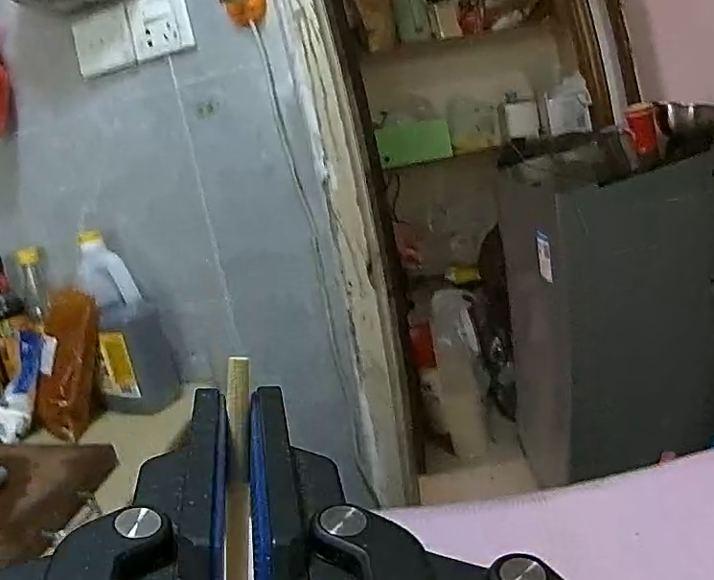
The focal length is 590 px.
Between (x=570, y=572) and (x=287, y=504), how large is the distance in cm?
38.3

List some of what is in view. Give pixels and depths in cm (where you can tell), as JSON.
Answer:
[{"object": "single wooden chopstick", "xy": [239, 577]}, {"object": "pink cloth", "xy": [654, 568], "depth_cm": 36.0}]

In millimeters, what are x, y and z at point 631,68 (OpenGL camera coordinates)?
(899, 660, -1631)

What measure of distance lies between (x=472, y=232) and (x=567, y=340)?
87.2 cm

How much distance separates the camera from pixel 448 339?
169.5cm

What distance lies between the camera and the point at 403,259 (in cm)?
184.9

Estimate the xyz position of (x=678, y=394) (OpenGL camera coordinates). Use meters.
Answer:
(0.739, -0.238, -1.183)

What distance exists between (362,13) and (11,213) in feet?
4.757

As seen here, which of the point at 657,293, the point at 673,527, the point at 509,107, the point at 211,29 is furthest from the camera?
the point at 509,107

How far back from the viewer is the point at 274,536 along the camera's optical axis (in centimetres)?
8.0

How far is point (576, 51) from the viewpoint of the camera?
1.803m

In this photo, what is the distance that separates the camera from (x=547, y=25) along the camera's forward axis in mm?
1884

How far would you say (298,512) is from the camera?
86 mm

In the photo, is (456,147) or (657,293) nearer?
(657,293)

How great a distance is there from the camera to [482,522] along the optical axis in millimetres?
451

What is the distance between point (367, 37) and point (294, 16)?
4.198 ft

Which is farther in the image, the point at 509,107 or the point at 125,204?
the point at 509,107

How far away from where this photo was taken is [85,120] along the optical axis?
0.731 m
